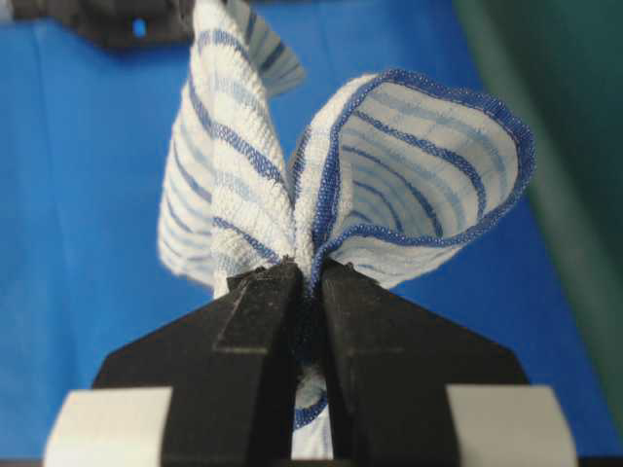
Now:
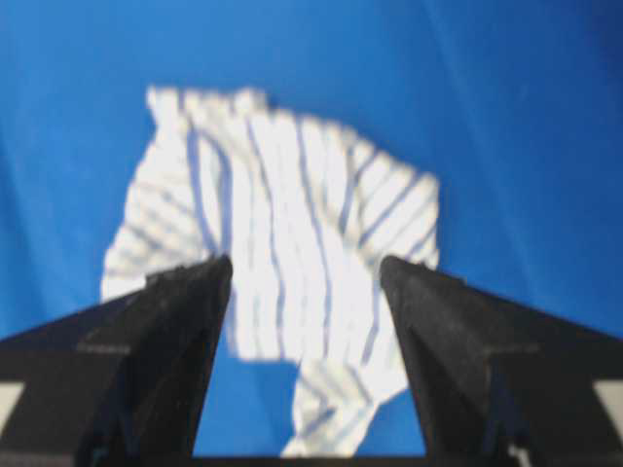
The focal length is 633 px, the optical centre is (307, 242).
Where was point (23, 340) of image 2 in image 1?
on the gripper
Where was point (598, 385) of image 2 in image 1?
on the gripper
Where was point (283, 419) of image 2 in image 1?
out of view
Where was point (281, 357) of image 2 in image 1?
out of view
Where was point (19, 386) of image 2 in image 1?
on the gripper
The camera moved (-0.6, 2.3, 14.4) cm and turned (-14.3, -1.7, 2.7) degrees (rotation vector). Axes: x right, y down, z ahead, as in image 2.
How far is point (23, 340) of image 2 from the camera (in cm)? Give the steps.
Match in image 1: it moves with the camera, so can't triangulate
Estimated depth ≈ 9.0 cm
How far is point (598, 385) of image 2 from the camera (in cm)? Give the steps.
Match in image 1: it moves with the camera, so can't triangulate
Estimated depth ≈ 7.7 cm
